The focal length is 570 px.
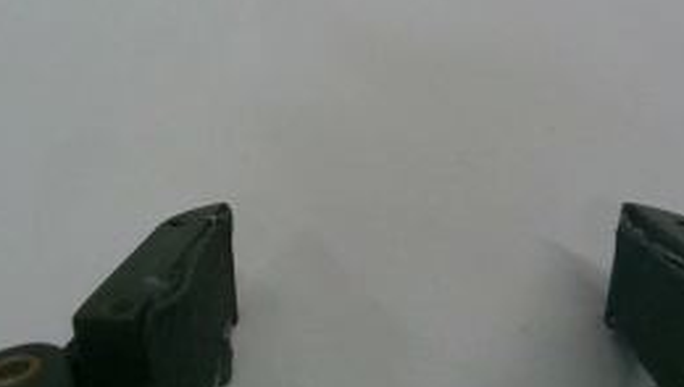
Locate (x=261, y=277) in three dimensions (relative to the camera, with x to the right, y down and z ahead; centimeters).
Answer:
(-1.6, 1.7, 11.4)

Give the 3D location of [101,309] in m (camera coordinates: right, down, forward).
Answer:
(-0.026, 0.012, 0.062)

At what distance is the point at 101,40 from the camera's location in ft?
0.495

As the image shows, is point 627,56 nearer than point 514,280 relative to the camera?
No

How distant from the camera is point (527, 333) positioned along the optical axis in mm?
106

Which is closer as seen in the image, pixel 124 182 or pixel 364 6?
pixel 124 182

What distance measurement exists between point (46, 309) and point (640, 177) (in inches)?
4.95

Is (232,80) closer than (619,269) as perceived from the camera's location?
No

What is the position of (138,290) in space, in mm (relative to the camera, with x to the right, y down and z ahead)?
(-23, 11, 66)

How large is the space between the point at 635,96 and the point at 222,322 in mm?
108

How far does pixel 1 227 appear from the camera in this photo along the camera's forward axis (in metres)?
0.123

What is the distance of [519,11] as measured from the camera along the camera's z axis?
0.149 metres

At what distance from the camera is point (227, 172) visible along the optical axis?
5.03 inches

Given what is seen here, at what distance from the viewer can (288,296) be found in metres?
0.112

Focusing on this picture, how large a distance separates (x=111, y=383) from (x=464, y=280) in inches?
2.74

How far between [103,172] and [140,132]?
0.012 metres

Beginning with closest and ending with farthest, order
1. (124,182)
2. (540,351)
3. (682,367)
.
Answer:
(682,367) → (540,351) → (124,182)

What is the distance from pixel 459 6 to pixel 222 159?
7.4 cm

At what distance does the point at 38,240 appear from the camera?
12.1cm

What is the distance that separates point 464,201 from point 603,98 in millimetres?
45

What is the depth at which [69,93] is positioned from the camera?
142 millimetres

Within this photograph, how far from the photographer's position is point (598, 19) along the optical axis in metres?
0.147

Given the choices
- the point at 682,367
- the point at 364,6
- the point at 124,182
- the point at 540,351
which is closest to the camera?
the point at 682,367
